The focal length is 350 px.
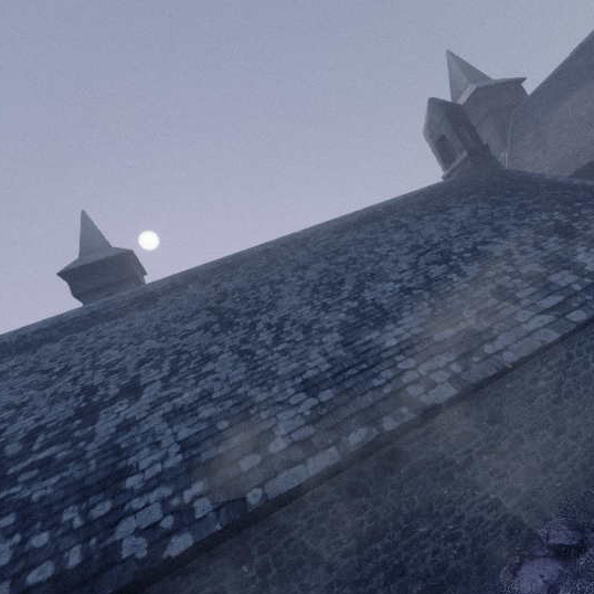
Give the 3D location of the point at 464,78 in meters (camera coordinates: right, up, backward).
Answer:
(11.66, 15.13, -24.21)

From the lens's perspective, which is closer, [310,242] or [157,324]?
[157,324]

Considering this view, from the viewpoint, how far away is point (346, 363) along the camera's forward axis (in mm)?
7374

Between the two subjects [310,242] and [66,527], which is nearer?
[66,527]

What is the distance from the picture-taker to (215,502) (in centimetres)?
544

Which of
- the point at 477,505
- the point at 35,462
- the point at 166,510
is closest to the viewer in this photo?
the point at 166,510

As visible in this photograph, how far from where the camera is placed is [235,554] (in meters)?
5.18

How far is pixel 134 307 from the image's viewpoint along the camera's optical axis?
37.9ft

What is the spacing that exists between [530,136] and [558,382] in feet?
63.7

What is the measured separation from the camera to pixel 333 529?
18.0ft

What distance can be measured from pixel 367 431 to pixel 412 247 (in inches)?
268

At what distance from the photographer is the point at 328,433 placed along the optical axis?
19.9 feet

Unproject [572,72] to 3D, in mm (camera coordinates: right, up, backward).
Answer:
(14586, 11865, -18186)

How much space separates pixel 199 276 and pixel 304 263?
12.2ft

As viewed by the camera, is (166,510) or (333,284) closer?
(166,510)

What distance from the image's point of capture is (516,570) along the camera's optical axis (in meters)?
5.56

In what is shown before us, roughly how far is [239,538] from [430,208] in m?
12.3

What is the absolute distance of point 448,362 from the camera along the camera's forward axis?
22.6ft

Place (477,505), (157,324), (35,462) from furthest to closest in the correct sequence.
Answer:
(157,324) → (35,462) → (477,505)

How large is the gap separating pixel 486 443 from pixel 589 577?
2105mm

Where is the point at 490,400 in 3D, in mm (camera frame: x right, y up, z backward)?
(3667, -1951, -6498)

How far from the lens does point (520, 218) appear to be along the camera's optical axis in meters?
11.4

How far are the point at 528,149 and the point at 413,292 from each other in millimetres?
17506
